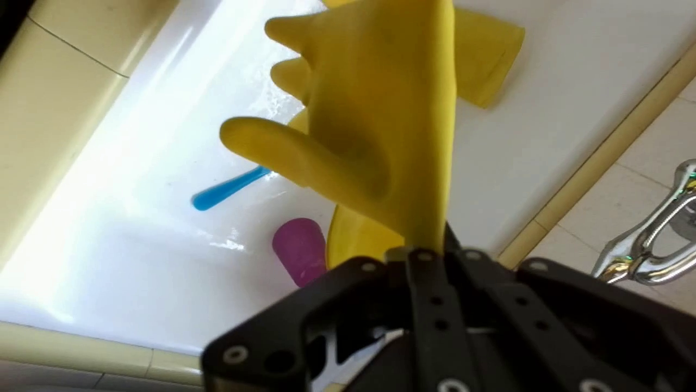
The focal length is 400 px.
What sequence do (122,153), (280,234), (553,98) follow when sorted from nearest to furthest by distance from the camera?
1. (122,153)
2. (280,234)
3. (553,98)

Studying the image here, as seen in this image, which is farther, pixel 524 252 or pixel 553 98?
pixel 553 98

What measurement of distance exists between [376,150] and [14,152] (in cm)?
22.7

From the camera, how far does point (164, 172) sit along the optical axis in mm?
465

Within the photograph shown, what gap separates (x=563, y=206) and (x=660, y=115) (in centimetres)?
16.1

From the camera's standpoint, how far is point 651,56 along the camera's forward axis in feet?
1.772

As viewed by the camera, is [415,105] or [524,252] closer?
[415,105]

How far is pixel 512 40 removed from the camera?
1.811ft

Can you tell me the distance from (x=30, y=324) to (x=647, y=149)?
2.265 feet

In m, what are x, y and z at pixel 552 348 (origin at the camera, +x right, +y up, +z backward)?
(0.040, -0.030, -0.080)

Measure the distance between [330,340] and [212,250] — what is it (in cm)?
47.2

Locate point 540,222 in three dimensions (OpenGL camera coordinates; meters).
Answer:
(0.273, -0.037, -0.575)

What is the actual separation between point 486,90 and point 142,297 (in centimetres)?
52.0

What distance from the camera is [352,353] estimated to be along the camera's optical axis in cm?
11.7

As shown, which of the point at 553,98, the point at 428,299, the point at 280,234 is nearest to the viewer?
the point at 428,299

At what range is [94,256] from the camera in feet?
1.316

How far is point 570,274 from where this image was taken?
0.117 m

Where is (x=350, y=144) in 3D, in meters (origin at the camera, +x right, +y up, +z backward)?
(0.000, 0.022, -0.166)

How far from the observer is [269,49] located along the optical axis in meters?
0.445

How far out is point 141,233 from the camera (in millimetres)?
473

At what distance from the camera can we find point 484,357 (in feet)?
0.286

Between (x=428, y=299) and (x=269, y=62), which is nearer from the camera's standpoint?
(x=428, y=299)

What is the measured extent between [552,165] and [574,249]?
145 mm
